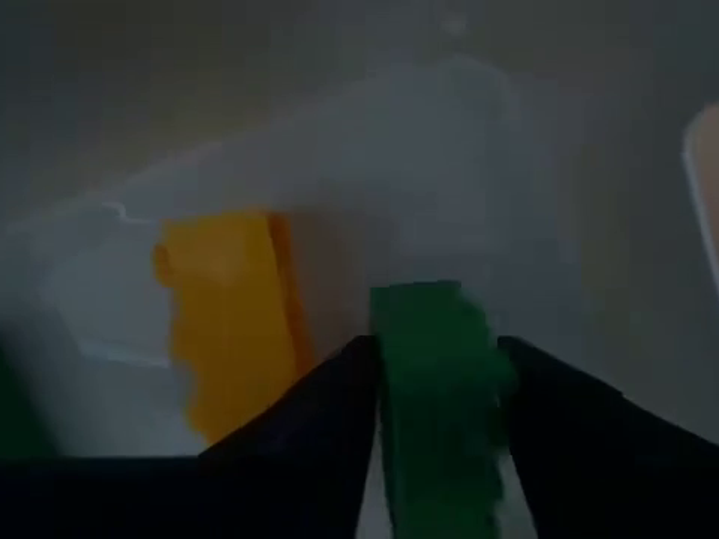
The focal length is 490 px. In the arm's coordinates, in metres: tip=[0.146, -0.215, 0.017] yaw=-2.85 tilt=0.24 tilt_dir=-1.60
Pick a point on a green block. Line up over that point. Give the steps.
Green block: at (435, 396)
Going straight down, the gripper lands at: (441, 354)
Gap right in the image ≈ -0.006 m
Gap up in the image ≈ 0.001 m
Image right, in the arm's axes = (cos(yaw), sin(yaw)) = (cos(-2.85), sin(-2.85)) = (-0.958, -0.287)
Image up, in the arm's axes = (-sin(yaw), cos(yaw)) = (0.287, -0.958)
Move = gap right * image right + gap up * image up = -0.006 * (-0.958, -0.287) + 0.001 * (0.287, -0.958) = (0.006, 0.001) m
Target = tip + move = (0.146, -0.215) + (0.006, 0.001) = (0.152, -0.214) m
Length of the move = sqrt(0.006^2 + 0.001^2) = 0.006 m
Lined up before the move (within 0.02 m)? 0.006 < 0.02, so yes
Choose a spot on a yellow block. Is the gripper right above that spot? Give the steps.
Yellow block: at (228, 318)
Going straight down, the gripper lands at: (441, 354)
Gap right in the image ≈ -0.046 m
Gap up in the image ≈ 0.011 m
Image right, in the arm's axes = (cos(yaw), sin(yaw)) = (cos(-2.85), sin(-2.85)) = (-0.958, -0.287)
Image up, in the arm's axes = (-sin(yaw), cos(yaw)) = (0.287, -0.958)
Move = gap right * image right + gap up * image up = -0.046 * (-0.958, -0.287) + 0.011 * (0.287, -0.958) = (0.047, 0.003) m
Target = tip + move = (0.146, -0.215) + (0.047, 0.003) = (0.193, -0.212) m
Length of the move = sqrt(0.047^2 + 0.003^2) = 0.047 m
Lined up (within 0.02 m)? 0.047 >= 0.02, so no
